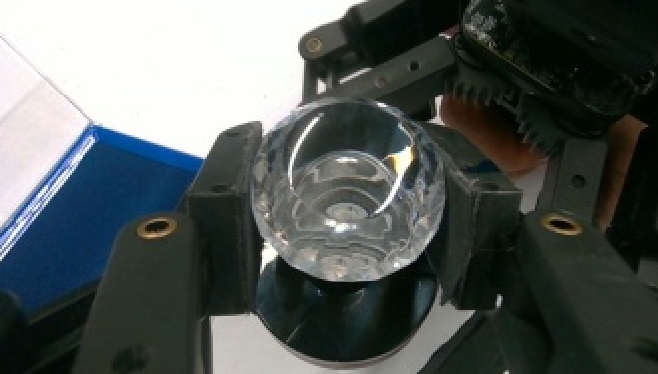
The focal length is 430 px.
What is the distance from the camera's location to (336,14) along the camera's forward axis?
30.8 cm

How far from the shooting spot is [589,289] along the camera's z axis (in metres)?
0.06

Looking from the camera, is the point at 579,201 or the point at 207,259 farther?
the point at 579,201

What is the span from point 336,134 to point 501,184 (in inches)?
1.48

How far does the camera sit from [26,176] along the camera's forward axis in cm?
23.7

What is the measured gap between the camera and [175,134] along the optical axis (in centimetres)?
25.2

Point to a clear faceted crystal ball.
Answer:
(348, 191)

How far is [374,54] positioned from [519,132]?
51mm

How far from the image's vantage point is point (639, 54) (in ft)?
0.33

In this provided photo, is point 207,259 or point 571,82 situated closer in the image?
point 207,259

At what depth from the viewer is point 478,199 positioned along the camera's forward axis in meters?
0.08

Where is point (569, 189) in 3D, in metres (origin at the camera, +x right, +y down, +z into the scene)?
(0.060, 0.001, 0.109)

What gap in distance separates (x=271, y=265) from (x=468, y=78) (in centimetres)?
7.5

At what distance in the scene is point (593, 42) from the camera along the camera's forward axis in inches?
4.08

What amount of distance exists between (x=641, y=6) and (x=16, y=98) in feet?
1.05

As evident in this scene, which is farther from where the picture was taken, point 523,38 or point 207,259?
point 523,38

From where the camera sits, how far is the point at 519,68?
4.41 inches

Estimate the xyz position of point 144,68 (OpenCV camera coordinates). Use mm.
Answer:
(-123, -79, 283)
